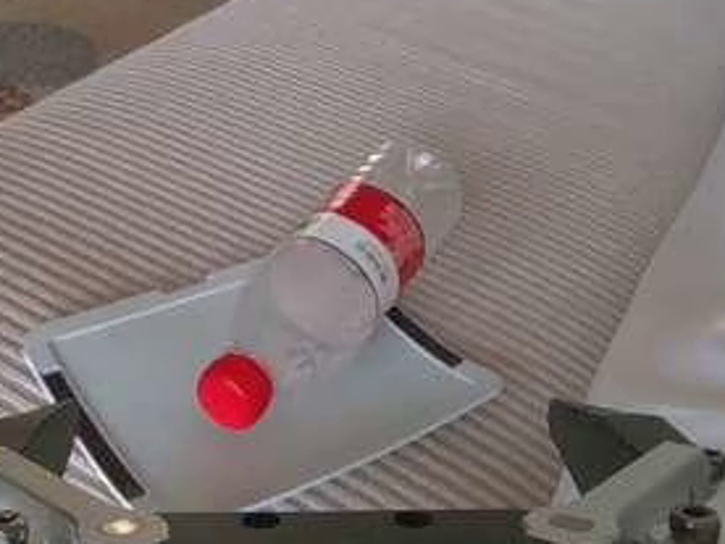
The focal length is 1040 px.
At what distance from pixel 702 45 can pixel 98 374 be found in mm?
691

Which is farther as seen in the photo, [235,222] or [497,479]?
[235,222]

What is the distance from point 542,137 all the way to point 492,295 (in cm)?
20.6

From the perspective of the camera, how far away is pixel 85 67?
1.667 metres

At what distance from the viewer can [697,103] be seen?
0.864 metres

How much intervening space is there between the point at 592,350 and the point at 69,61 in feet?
4.275

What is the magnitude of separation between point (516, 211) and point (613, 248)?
0.064 metres

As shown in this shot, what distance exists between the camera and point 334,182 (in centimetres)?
67.8

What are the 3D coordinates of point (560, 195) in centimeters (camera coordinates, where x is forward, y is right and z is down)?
(70.5, 13.1, -5.2)

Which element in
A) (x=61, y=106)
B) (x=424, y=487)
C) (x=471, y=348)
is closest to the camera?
(x=424, y=487)

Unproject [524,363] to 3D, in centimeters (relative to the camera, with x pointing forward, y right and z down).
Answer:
(55.8, 8.3, 4.7)

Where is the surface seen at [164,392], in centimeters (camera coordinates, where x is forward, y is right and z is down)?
(49.5, -9.5, 5.7)

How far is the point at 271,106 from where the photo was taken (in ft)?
2.458

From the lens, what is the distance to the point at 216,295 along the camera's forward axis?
558 millimetres

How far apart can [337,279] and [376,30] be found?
439 mm

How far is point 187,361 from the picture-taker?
0.514 meters

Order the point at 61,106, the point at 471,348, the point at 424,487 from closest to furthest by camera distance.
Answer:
the point at 424,487
the point at 471,348
the point at 61,106

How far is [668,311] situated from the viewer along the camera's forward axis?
0.468m

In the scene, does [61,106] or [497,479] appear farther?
[61,106]

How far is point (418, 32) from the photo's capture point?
2.917 ft

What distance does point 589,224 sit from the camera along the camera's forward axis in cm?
68.4

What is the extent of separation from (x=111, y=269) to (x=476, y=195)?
0.249 meters

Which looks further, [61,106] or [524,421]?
[61,106]
